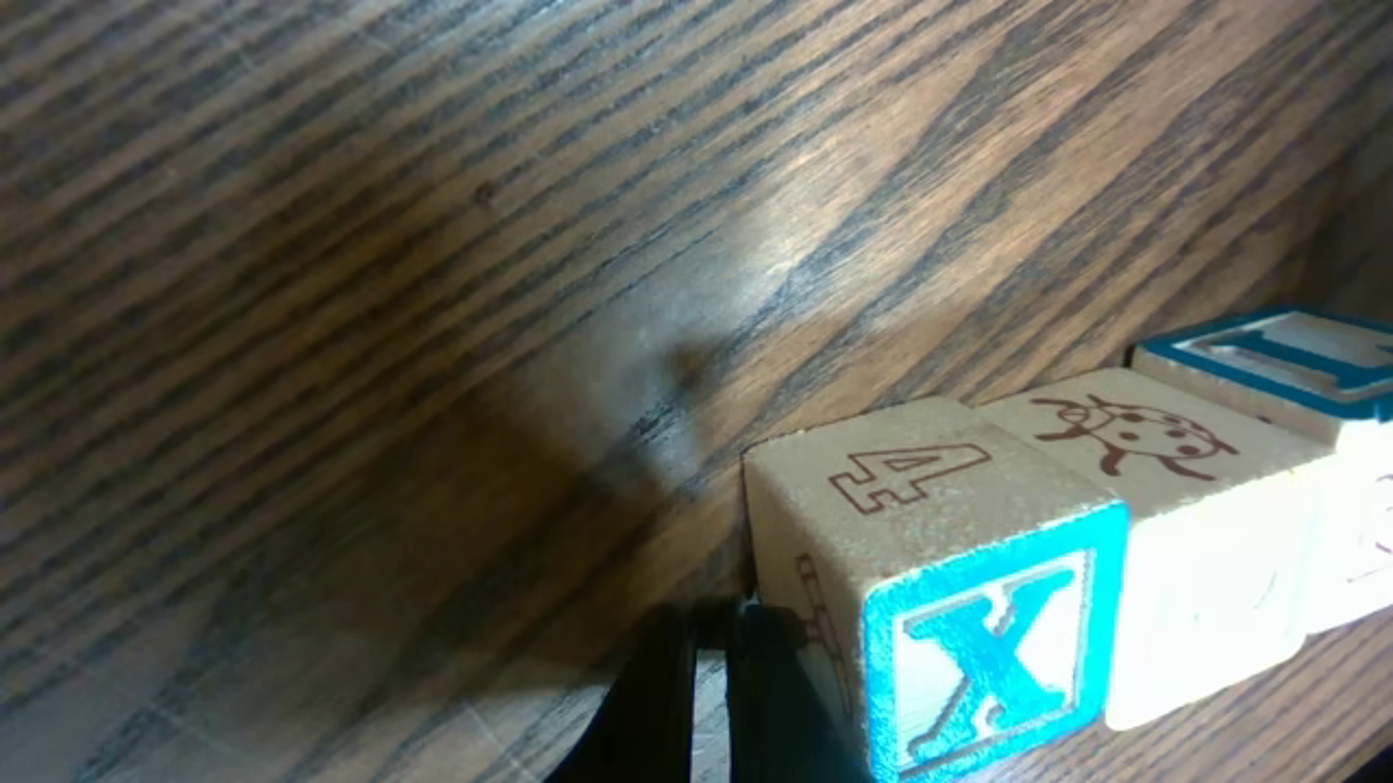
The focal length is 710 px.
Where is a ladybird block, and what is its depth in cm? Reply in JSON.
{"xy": [1211, 475], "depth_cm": 7.8}
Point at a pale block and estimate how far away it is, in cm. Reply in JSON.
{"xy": [1289, 366], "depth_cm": 9.2}
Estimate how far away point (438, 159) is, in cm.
6.8
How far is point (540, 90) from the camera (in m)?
0.068
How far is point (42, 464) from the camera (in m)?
0.067
